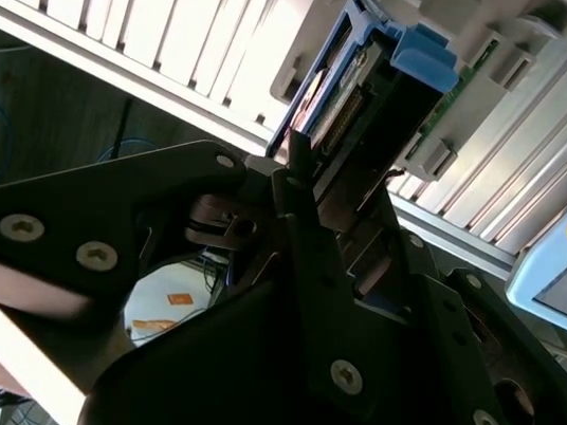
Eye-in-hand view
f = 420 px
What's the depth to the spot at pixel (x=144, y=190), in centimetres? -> 8.9 centimetres
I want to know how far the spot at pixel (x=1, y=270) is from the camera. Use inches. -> 2.5 inches
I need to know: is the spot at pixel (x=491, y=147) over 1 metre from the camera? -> No
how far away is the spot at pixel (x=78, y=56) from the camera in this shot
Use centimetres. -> 43.5 centimetres
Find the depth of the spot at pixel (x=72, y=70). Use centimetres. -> 127.8 centimetres
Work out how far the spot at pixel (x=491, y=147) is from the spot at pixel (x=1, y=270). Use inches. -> 18.3 inches
